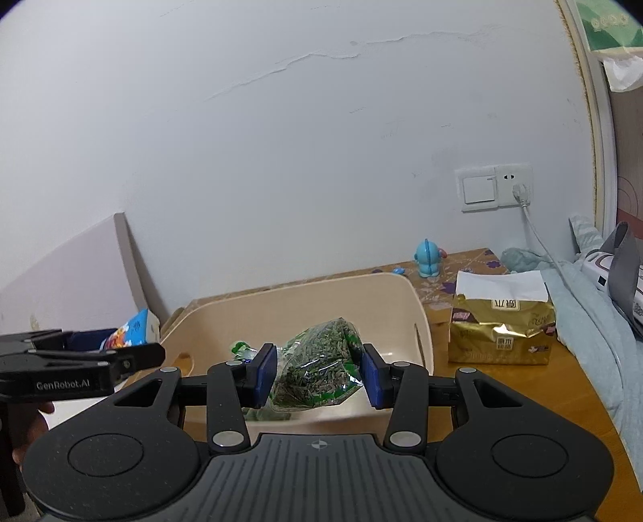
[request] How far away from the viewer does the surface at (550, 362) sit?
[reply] 0.280 m
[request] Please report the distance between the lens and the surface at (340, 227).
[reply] 0.619 m
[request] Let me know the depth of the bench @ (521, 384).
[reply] 0.274 m
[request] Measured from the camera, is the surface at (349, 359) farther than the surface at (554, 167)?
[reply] no
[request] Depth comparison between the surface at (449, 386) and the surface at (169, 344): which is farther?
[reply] the surface at (169, 344)
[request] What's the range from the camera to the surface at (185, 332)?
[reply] 0.374 m
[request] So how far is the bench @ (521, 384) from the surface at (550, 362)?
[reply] 0.056 m
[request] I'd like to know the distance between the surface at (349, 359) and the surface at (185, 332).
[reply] 0.316 m
